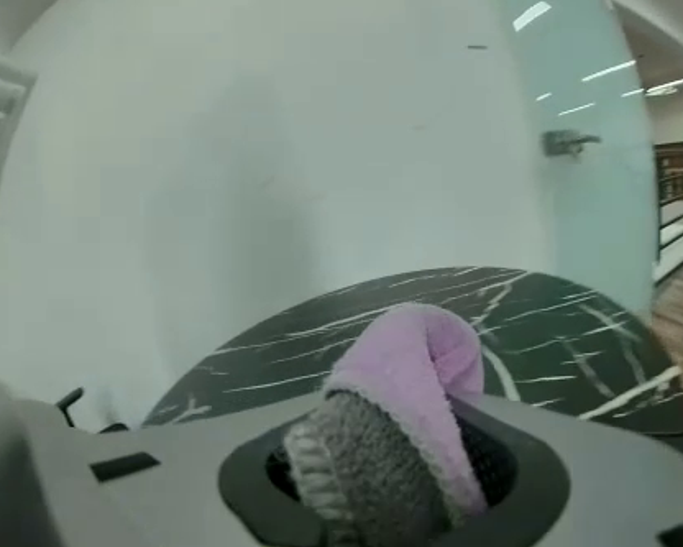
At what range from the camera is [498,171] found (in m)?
0.645

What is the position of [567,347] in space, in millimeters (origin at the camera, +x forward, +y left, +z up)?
(214, -264, -93)

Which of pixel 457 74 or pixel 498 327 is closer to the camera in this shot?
pixel 498 327

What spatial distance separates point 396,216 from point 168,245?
71.1cm

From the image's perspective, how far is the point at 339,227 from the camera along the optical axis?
71.3 centimetres

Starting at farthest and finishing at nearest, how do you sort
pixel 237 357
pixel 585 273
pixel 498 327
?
pixel 585 273
pixel 237 357
pixel 498 327

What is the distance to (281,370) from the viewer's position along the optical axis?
402 mm

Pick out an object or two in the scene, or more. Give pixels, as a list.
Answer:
- cloth (404,390)

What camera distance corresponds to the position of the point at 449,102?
0.618 m

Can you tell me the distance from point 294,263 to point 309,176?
25.4 centimetres

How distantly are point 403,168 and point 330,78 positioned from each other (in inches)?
13.83

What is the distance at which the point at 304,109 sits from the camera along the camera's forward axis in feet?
2.127

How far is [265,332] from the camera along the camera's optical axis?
0.587 metres

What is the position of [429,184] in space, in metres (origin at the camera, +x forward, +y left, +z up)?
(0.674, -0.254, 0.265)

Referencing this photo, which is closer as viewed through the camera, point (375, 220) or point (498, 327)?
point (498, 327)

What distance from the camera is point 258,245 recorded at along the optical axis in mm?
728

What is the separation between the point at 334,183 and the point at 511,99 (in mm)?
661

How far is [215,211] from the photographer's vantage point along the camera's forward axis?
71.2 centimetres
